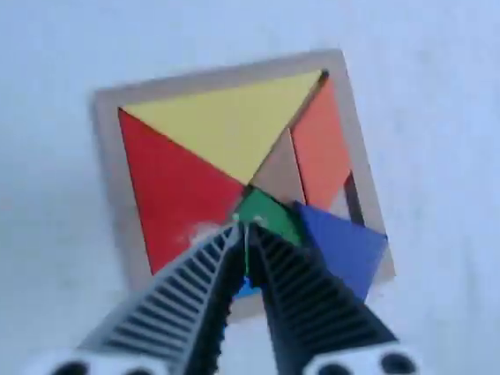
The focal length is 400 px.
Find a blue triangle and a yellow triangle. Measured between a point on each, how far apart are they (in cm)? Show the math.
Blue triangle: at (352, 249), depth ~ 18.5 cm
Yellow triangle: at (230, 127), depth ~ 18.9 cm
Gap across the image ~ 8.0 cm
Depth gap = 18.9 - 18.5 = 0.4 cm
Total distance = sqrt(gap across the image**2 + depth gap**2) = sqrt(8.0**2 + 0.4**2) = 8.0 cm
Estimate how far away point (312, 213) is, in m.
0.186
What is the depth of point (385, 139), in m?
0.208
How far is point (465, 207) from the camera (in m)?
0.210
